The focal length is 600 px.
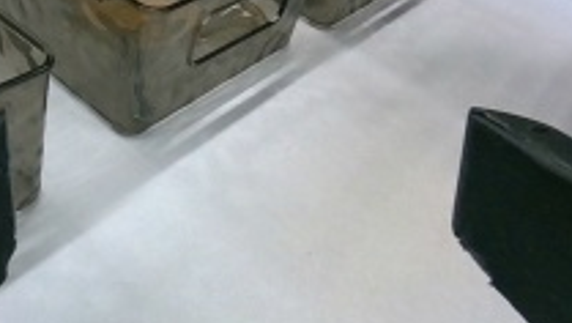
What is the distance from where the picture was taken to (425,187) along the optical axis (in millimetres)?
330

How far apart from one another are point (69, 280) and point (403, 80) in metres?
0.253

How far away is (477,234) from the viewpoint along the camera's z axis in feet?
0.317

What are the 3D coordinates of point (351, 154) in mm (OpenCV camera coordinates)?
(34, -4, 331)

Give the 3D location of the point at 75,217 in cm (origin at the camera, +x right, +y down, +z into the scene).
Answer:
(-9.0, 2.4, 24.8)

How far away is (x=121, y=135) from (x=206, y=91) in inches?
2.35

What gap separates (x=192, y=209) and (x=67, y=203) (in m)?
0.056

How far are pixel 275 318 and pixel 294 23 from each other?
19.3 cm

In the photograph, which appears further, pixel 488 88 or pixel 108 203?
pixel 488 88

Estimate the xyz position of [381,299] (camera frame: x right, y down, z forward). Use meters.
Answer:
(0.039, 0.058, 0.270)

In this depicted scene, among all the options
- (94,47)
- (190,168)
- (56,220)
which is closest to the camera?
(56,220)

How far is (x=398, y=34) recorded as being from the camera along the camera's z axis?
0.440 meters

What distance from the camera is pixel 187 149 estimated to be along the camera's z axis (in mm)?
296

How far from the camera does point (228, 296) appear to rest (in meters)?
0.246

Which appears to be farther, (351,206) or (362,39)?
(362,39)

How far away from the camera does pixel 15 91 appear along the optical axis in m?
0.187

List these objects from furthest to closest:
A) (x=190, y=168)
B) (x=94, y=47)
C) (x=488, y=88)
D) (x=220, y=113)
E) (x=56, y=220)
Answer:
(x=488, y=88), (x=220, y=113), (x=190, y=168), (x=94, y=47), (x=56, y=220)

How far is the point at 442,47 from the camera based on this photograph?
442mm

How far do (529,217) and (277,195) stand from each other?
211 mm

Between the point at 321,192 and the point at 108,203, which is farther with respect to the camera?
the point at 321,192

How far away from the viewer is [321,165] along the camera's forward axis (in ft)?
1.044

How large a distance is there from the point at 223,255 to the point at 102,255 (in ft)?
0.168

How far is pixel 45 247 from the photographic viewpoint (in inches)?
9.17
